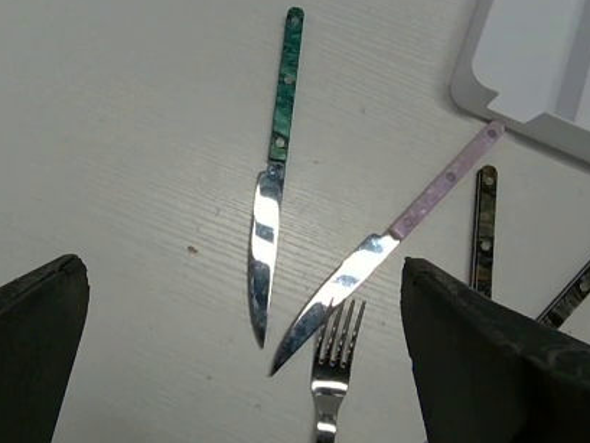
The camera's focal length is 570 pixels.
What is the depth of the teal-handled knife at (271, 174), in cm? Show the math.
Actual size ≈ 22.3 cm
Opposite edges: (253, 328), (291, 9)
Size in the image = √((291 - 253)² + (328 - 9)²) = 321 px
Depth = focal length × actual size / size in the image = 570 × 22.3 / 321 = 39.6 cm
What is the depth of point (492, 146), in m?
0.399
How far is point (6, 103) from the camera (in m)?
0.372
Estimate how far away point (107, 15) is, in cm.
39.4
